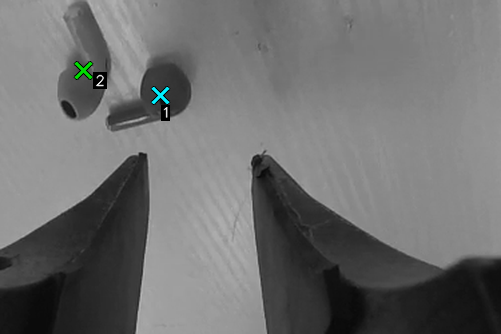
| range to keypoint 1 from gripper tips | 25 mm |
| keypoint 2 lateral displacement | 35 mm left |
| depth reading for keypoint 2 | 155 mm |
